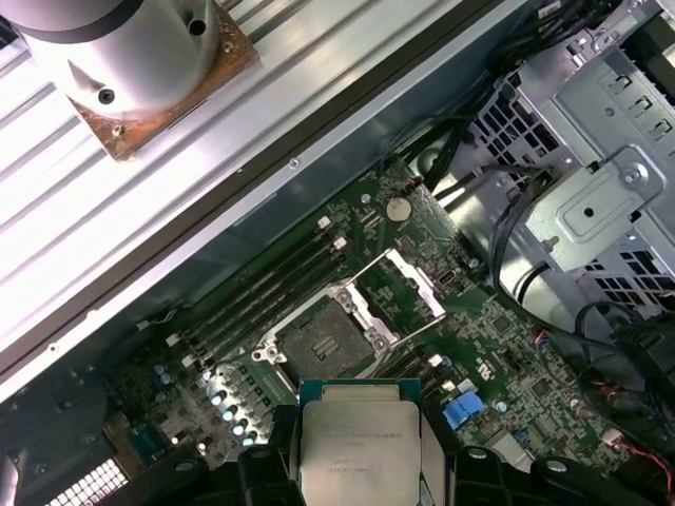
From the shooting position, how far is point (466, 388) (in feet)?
1.078

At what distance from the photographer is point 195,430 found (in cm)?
32.8

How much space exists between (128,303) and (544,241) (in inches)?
9.21

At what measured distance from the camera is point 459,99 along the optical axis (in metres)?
0.339

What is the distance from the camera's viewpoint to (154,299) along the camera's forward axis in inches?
10.38

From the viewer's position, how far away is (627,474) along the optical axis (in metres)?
0.315

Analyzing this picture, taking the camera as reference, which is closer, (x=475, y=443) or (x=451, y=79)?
(x=451, y=79)

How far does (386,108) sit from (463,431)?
256 millimetres

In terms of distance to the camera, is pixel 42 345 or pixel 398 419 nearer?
pixel 398 419

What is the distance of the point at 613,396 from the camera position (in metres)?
0.320

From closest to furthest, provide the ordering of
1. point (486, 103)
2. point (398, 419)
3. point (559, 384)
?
1. point (398, 419)
2. point (486, 103)
3. point (559, 384)

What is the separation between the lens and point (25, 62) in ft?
1.236

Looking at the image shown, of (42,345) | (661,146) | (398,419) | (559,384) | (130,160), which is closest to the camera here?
(398,419)

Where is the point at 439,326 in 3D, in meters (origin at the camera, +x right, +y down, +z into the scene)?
(0.083, 0.055, 0.332)

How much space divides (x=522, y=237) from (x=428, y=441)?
0.261 metres

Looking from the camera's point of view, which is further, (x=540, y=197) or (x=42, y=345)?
(x=540, y=197)

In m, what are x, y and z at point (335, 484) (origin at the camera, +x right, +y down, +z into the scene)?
(0.000, 0.080, 0.147)

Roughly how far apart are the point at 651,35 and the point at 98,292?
1.149ft

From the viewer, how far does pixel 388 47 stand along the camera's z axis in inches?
14.49

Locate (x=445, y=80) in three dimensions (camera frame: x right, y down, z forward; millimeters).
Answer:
(69, -111, 261)

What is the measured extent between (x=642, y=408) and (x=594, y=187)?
183 mm

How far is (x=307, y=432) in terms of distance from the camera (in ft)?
0.490

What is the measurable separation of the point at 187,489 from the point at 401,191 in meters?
0.281
